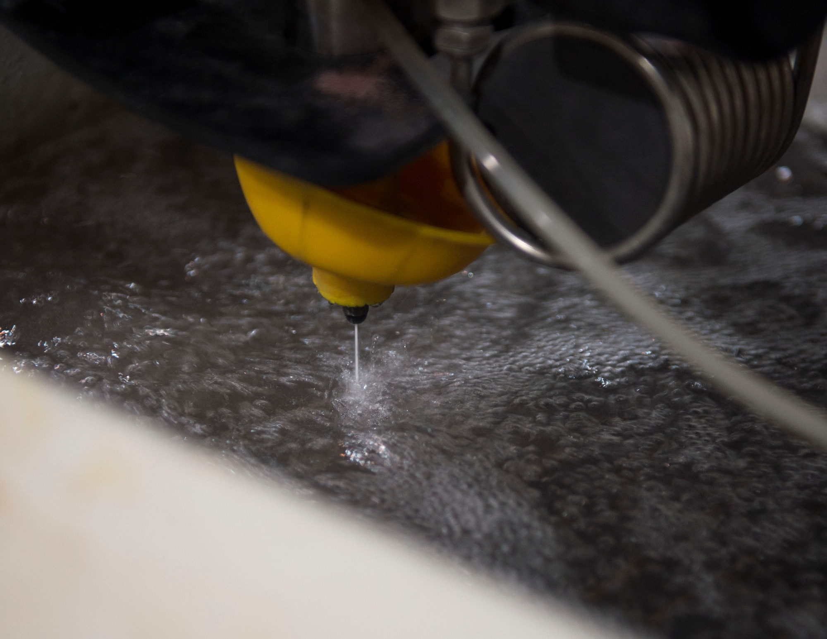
Q: Counting whichever dimension is longest, which is bigger, the hex nut fitting near <462, 40> or the yellow nozzle housing?
[A] the hex nut fitting [B] the yellow nozzle housing
A: [B] the yellow nozzle housing
Q: Measure the yellow nozzle housing near <369, 228> to the hex nut fitting near <462, 40>, straight line.
[A] 52 millimetres [B] 92 millimetres
A: [B] 92 millimetres
Q: Give me the depth of the hex nut fitting near <462, 40>.
[A] 470 millimetres [B] 664 millimetres
A: [A] 470 millimetres
